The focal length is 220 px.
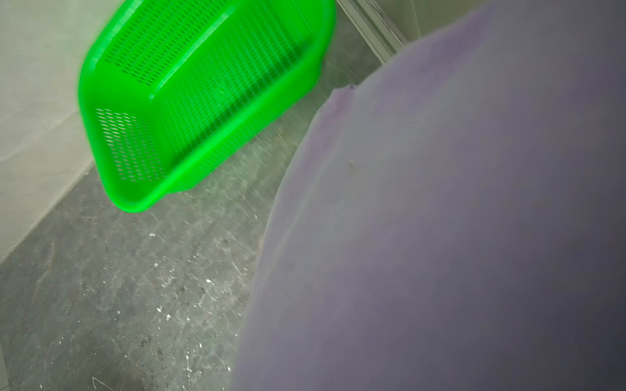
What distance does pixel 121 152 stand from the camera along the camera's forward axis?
0.344 metres

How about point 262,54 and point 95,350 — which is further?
point 95,350

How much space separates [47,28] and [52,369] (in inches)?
26.11

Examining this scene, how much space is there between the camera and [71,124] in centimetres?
41.2

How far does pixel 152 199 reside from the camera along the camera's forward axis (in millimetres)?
284

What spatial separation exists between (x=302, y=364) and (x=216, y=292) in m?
0.338

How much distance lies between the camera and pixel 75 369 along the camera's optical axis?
475 millimetres

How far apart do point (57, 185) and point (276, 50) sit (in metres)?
0.584

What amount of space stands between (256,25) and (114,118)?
0.895 feet

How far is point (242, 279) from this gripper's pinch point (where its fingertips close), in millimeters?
276

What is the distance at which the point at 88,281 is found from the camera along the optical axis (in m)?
0.471

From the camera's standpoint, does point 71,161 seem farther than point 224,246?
Yes

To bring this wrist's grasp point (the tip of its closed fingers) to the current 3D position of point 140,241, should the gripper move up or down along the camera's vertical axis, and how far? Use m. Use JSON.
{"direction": "down", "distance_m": 0.033}

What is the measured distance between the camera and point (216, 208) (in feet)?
1.199

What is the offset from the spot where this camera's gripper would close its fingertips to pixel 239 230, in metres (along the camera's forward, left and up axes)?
(0.255, 0.096, -0.002)

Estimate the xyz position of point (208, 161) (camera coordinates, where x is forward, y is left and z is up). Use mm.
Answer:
(310, 129, 45)

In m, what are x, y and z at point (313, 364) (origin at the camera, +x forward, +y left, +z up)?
(0.070, -0.004, -0.051)

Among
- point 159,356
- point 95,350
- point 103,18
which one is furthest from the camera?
point 95,350

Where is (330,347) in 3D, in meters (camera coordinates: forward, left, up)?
(0.114, -0.016, -0.074)

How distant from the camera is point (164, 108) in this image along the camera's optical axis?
405 millimetres

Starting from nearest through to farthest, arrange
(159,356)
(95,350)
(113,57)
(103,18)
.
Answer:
(103,18) → (113,57) → (159,356) → (95,350)

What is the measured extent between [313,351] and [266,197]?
0.274m

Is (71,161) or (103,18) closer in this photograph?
(103,18)

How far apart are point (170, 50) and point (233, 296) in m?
0.399

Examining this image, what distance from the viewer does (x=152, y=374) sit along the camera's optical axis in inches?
15.69

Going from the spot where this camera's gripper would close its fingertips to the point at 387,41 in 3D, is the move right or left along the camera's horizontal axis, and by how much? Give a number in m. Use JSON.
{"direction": "right", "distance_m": 0.117}

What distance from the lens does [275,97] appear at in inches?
9.44
